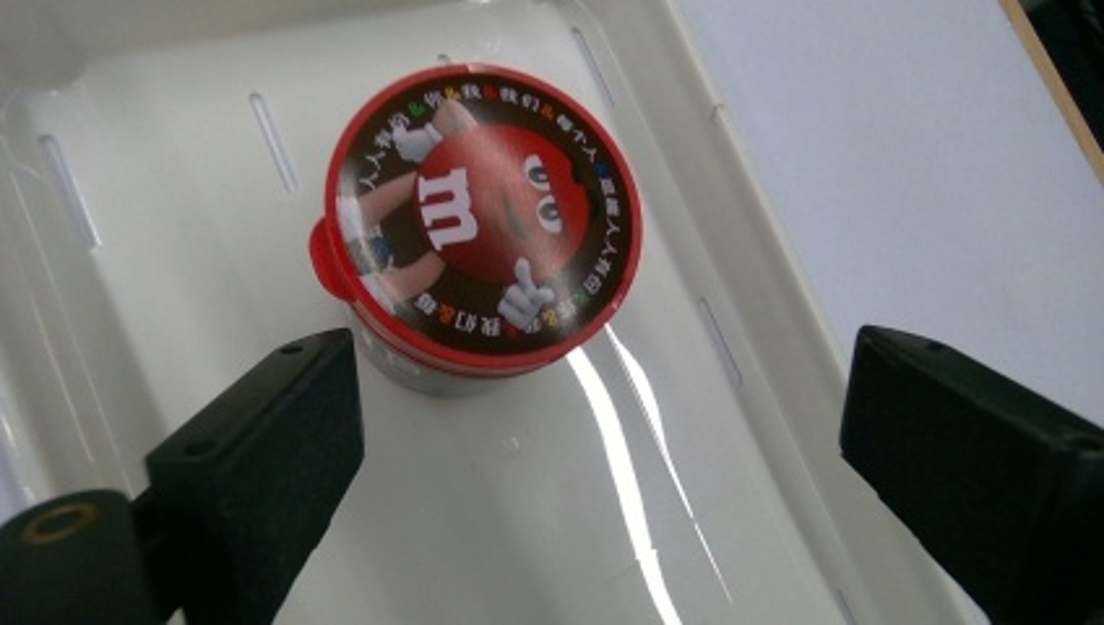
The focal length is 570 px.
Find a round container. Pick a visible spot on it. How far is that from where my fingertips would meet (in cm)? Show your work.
Where the fingertips would meet: pixel (595, 345), depth: about 11.2 cm
Round container: pixel (477, 233), depth: about 10.9 cm
Forward = object depth - fingertip depth = 10.9 - 11.2 = -0.3 cm
Right of the fingertips: about -2.3 cm
Down from the fingertips: about -2.2 cm
Distance = sqrt(forward^2 + right^2 + down^2) = sqrt((-0.3)^2 + (-2.3)^2 + (-2.2)^2) = 3.2 cm
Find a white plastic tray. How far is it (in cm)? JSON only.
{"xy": [623, 490], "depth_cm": 19.3}
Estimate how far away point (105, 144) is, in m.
0.163
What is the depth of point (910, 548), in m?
0.196
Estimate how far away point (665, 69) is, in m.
0.202
